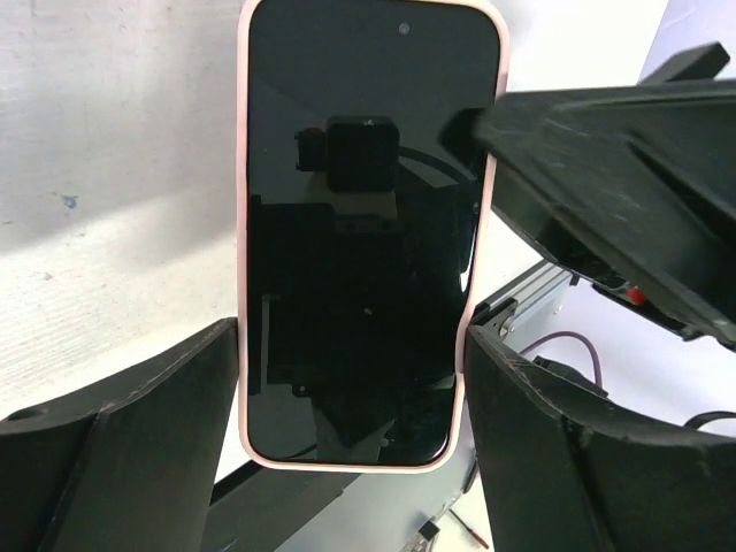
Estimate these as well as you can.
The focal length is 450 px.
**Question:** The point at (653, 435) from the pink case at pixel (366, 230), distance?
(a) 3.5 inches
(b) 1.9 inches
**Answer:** a

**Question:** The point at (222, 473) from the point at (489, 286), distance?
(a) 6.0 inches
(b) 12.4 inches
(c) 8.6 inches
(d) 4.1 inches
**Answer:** b

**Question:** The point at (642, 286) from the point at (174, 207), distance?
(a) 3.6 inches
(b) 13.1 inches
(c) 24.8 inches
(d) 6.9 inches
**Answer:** d

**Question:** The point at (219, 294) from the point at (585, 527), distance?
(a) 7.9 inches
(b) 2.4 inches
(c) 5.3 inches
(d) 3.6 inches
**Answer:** a

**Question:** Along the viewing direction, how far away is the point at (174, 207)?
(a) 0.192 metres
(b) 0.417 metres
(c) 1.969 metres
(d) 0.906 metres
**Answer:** a

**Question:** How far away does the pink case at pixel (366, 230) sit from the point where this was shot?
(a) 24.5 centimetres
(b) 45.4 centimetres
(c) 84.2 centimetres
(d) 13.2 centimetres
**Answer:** d

